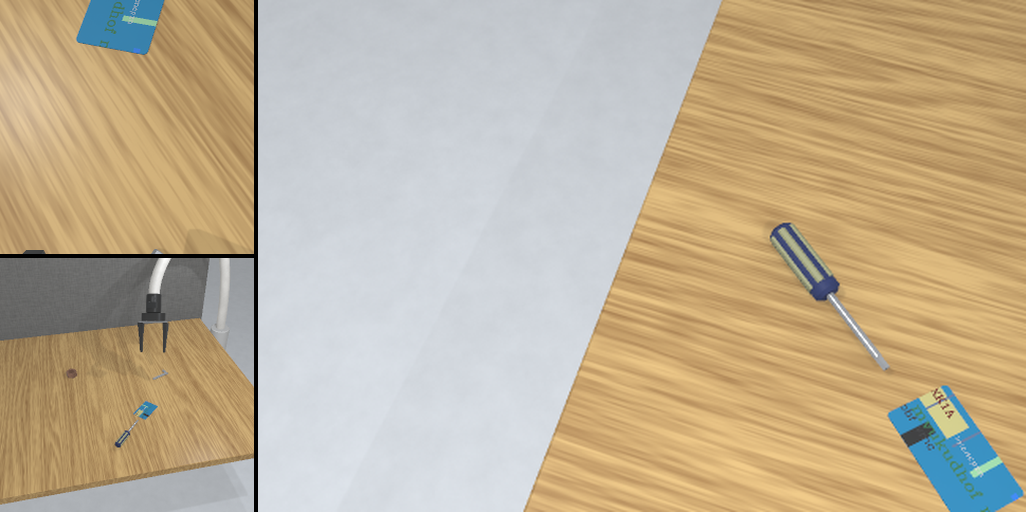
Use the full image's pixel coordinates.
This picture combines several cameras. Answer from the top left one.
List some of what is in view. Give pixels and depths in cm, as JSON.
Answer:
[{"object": "card", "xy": [127, 1], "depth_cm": 35.4}]

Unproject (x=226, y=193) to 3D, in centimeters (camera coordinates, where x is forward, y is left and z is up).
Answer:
(29.0, -6.0, -4.0)

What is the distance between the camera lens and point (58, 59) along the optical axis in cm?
34.6

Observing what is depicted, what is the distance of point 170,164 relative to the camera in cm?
30.3

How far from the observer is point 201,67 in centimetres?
32.5

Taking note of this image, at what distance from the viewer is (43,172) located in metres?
0.315

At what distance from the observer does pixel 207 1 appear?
344 mm

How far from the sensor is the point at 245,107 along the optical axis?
1.013 ft

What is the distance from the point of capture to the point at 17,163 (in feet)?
1.050

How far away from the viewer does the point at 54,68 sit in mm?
343
